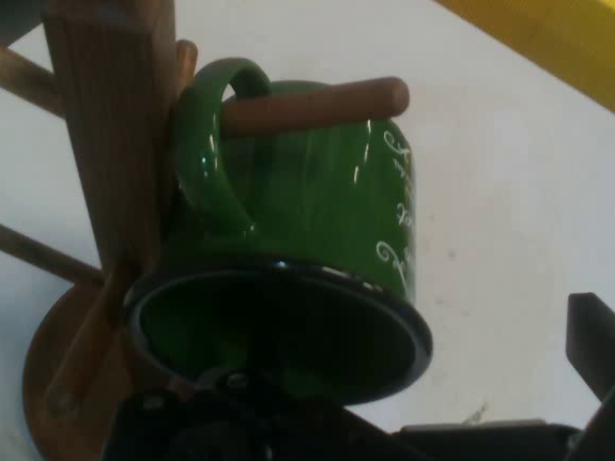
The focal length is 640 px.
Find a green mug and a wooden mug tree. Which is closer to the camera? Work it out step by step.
Green mug: pixel (286, 278), depth ≈ 15.8 cm
Wooden mug tree: pixel (121, 66), depth ≈ 13.1 cm
Depths: 13.1 < 15.8
Closer: wooden mug tree
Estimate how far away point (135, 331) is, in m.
0.188
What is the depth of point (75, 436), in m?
0.350
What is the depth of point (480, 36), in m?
0.564
